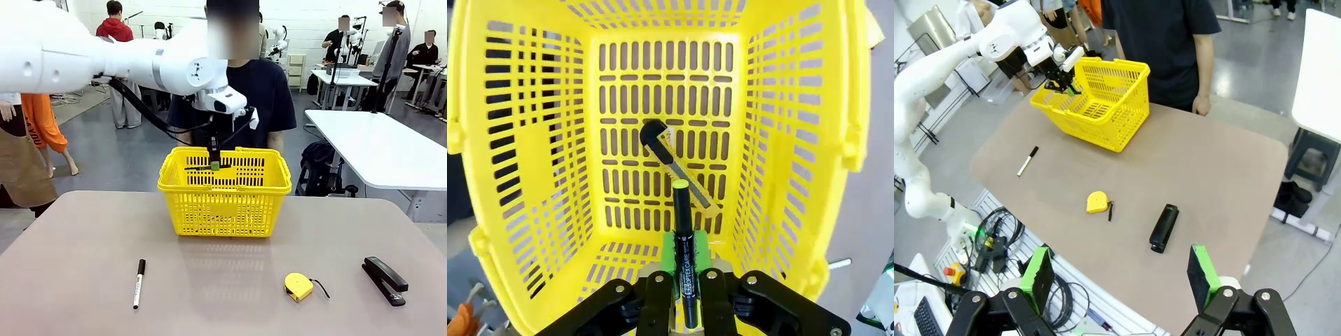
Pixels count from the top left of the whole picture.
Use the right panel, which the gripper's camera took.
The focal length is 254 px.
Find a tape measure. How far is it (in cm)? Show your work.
Position in the image: (1096, 202)
Edge pixels: (1087, 199), (1112, 209)
Size in pixels = √((1112 − 1087)² + (209 − 199)²) = 27 px
Real size ≈ 7.5 cm
Distance = focal length × real size / size in pixels = 254 × 7.5 / 27 = 70.6 cm
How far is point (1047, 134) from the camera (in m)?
0.975
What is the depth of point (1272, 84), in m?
1.955
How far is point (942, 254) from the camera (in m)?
1.016
